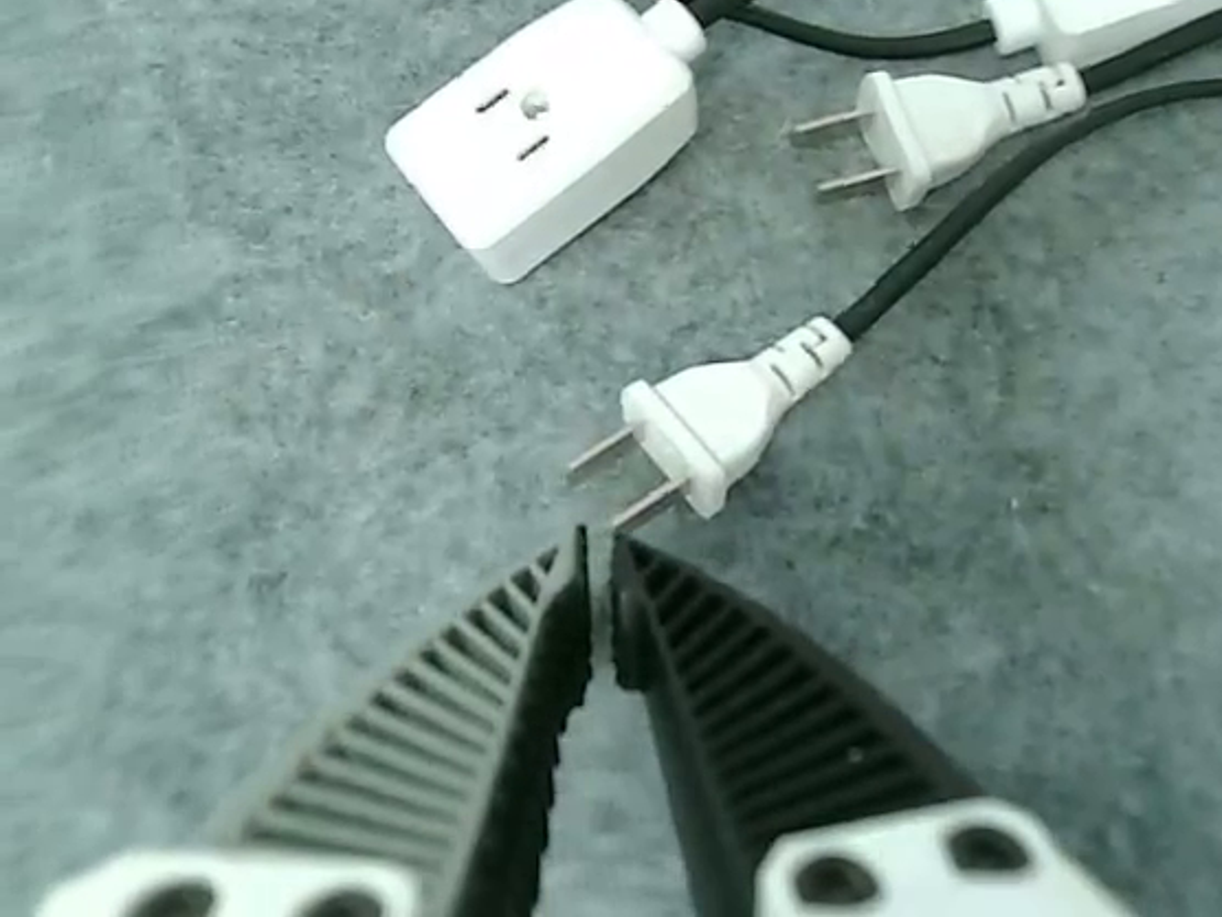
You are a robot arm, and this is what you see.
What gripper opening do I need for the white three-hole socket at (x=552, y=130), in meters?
0.029 meters
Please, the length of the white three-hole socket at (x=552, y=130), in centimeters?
5.0 centimeters
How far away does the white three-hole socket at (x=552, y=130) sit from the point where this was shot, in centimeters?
15.0 centimeters
